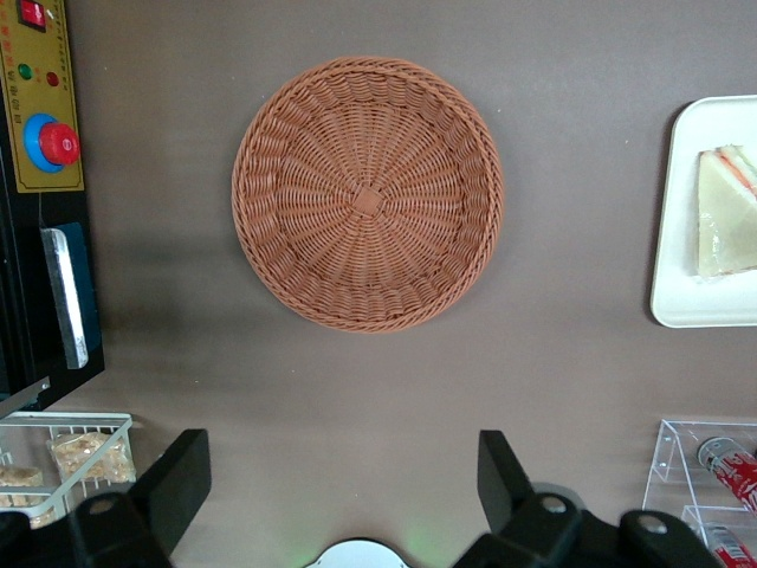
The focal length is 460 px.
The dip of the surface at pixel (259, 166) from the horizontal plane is 59 deg.
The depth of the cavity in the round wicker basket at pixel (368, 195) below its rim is 0.045 m.
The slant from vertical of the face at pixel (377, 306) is 36 deg.
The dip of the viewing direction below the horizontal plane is 74 deg.
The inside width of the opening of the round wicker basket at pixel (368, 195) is 0.272 m.
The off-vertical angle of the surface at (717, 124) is 89 deg.
